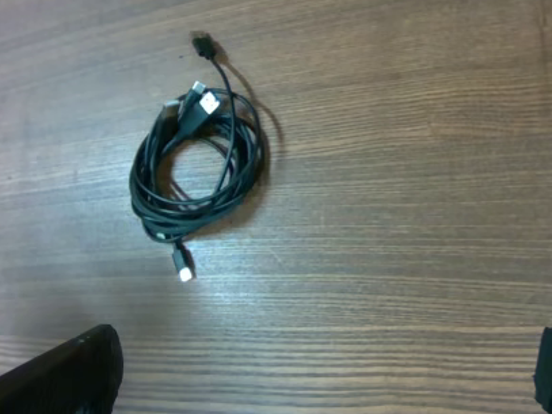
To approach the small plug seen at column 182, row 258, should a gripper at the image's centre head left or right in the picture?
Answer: Left.
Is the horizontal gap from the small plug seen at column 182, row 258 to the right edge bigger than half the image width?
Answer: Yes.
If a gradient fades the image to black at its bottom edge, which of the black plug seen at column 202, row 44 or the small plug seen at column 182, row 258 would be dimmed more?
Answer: The small plug.
